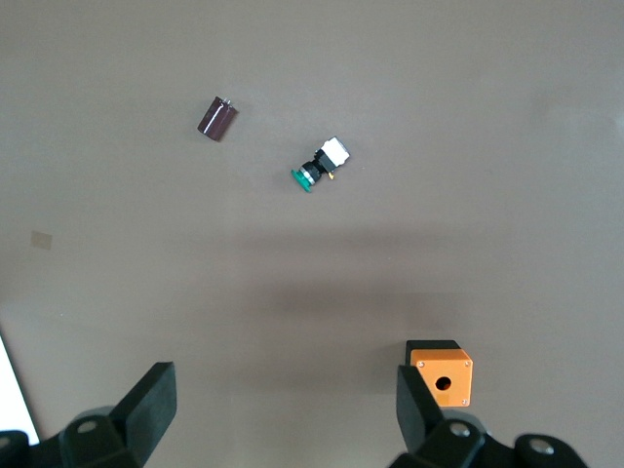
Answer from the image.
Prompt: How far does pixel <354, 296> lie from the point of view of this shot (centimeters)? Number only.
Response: 56.1

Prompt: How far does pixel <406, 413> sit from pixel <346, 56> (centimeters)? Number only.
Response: 48.0

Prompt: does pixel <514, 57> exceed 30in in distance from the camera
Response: no

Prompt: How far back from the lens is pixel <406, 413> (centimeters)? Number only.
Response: 13.6

